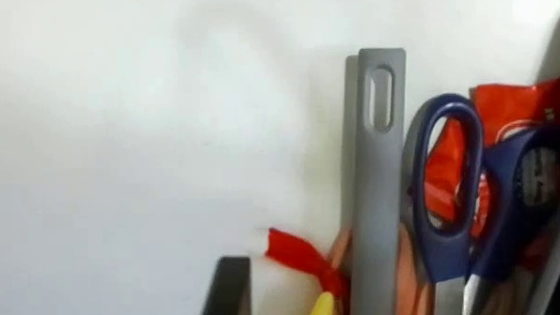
what depth is the spot at pixel (150, 149) at
Reply in plain English.
Answer:
The camera is separated from the spot at pixel (150, 149) by 31.3 centimeters.
Depth reading at the spot at pixel (369, 162)? Reply in plain English.
Answer:
Along the camera's viewing axis, the spot at pixel (369, 162) is 29.3 centimeters out.
Could you estimate how far the spot at pixel (153, 131) is from the camera? Reply in plain English.
Answer:
The picture puts the spot at pixel (153, 131) at a depth of 31.2 centimeters.
How far does the camera sit from the spot at pixel (40, 28)? Reply in plain English.
Answer:
In camera coordinates, the spot at pixel (40, 28) has a depth of 31.1 centimeters.
Need depth of the spot at pixel (152, 308) from the camera. Reply in plain English.
Answer:
Measured from the camera, the spot at pixel (152, 308) is 31.9 centimeters away.
Distance from camera to the spot at pixel (476, 284): does it exceed 18 centimeters?
Answer:
Yes.
How far into the scene is the spot at pixel (129, 73), counting from the camera? Reply in plain English.
Answer:
The camera sees the spot at pixel (129, 73) at a depth of 31.1 centimeters.
I'm wondering how far the spot at pixel (40, 28) is from the spot at pixel (152, 308). Reply in plain English.
Answer:
A straight line from the spot at pixel (152, 308) to the spot at pixel (40, 28) would be 13.5 centimeters long.
